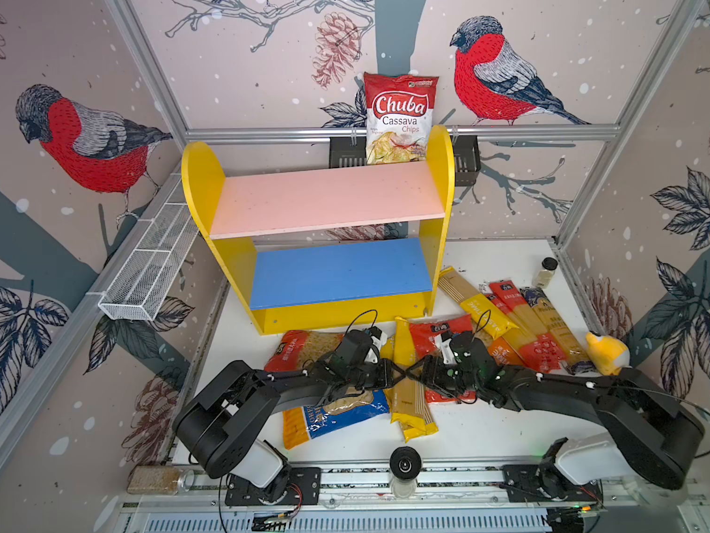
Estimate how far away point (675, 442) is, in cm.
43.8
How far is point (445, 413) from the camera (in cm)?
85.0
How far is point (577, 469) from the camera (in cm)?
60.0
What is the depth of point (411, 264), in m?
0.974
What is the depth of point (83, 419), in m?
0.645
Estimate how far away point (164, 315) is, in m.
0.882
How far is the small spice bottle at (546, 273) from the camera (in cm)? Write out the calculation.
Actual size ≈ 10.5 cm
Edge pixels: (537, 288), (554, 258)
Size in the image = √((554 − 537)² + (288 − 258)²) = 34 px
Focal length ≈ 340 px
Depth = focal length × actual size ÷ size in the image = 340 × 10.5 ÷ 34 = 105.0 cm
